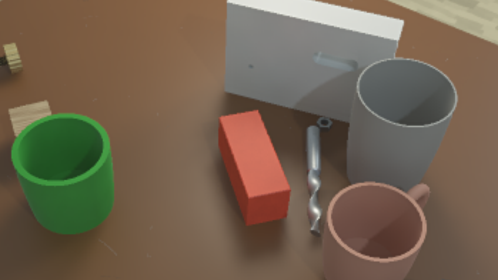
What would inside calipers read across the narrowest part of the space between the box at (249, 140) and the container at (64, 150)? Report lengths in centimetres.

10.0

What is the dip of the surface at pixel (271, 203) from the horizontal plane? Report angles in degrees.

90

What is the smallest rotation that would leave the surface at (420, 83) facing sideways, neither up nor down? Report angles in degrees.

1

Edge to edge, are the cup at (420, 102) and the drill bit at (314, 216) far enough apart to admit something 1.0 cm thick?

yep

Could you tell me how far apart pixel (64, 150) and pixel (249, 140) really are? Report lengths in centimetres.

15.9

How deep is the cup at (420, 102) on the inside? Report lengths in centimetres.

9.7

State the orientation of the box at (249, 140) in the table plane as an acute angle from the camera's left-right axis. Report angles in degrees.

74

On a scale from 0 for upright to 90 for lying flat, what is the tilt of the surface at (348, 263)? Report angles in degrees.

1

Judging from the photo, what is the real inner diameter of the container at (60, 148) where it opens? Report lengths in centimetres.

6.7

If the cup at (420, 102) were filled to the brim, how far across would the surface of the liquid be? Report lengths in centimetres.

7.6

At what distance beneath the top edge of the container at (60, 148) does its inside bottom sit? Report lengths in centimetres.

6.3

